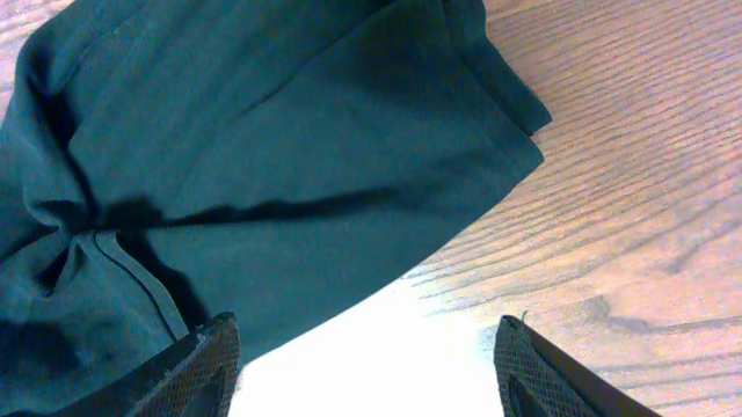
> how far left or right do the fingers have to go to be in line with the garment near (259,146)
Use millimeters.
left 67 millimeters
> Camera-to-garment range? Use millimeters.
230 millimeters
